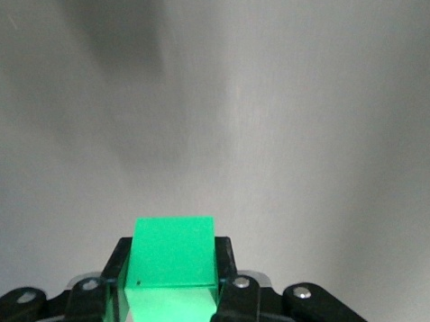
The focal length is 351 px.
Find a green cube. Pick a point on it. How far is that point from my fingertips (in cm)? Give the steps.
Where the fingertips would meet: pixel (175, 272), depth ~ 16.4 cm
Green cube: pixel (171, 272), depth ~ 13.1 cm
Ahead = object depth - fingertip depth = 13.1 - 16.4 = -3.3 cm
Right of the fingertips ~ 0.1 cm
Down from the fingertips ~ -1.2 cm
Distance = sqrt(ahead**2 + right**2 + down**2) = sqrt((-3.3)**2 + 0.1**2 + (-1.2)**2) = 3.5 cm
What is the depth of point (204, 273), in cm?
13.1
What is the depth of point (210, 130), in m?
0.243
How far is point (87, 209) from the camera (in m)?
0.286
